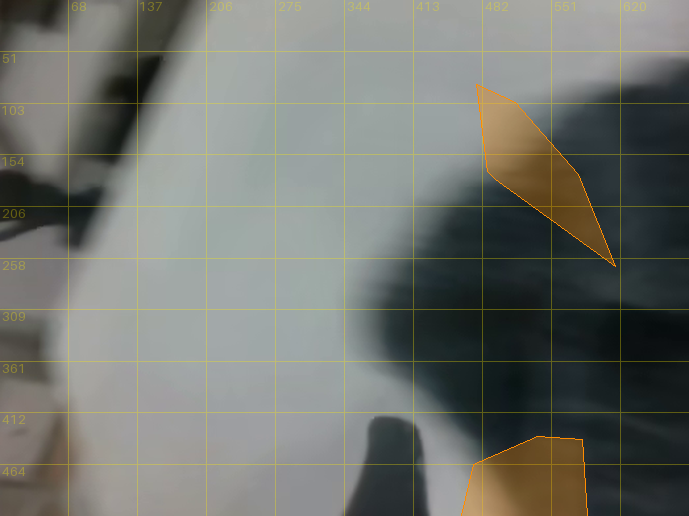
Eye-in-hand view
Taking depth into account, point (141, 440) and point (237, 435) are 5.5 in apart.
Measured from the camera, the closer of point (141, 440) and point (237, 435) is point (237, 435).
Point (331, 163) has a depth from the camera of 19.5 in.
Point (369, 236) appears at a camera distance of 17.5 in.
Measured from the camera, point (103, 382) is 27.4 in away.
